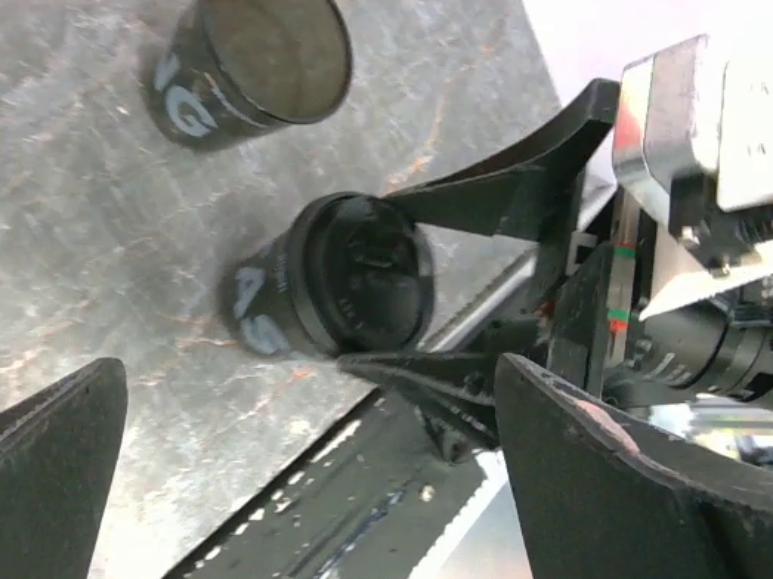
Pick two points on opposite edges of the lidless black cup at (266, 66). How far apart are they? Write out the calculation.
True span ≈ 8.5 cm
Endpoints: (182, 19), (337, 107)
Apparent span = √((337 − 182)² + (107 − 19)²) = 178 px
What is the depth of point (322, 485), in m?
0.400
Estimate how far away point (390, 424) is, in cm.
44.3
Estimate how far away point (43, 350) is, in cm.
30.6
